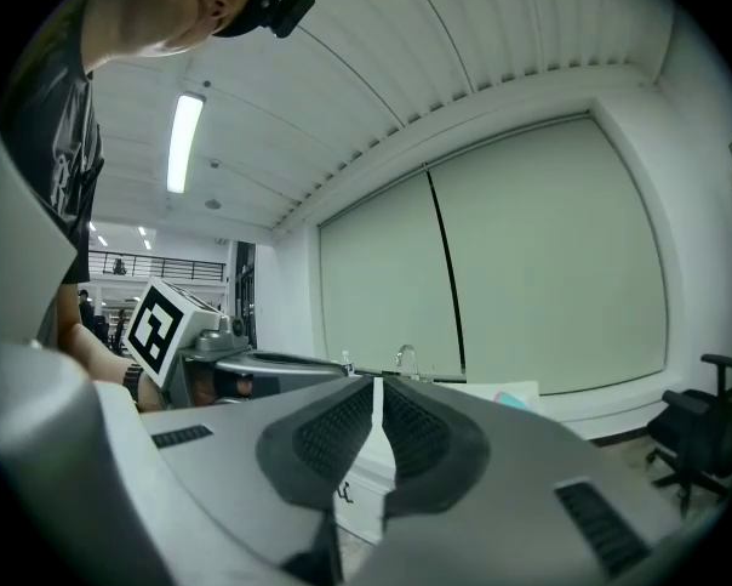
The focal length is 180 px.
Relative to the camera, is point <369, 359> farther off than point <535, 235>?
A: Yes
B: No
A
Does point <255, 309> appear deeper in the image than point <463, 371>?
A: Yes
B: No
A
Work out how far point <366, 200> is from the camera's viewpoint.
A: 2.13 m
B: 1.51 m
A
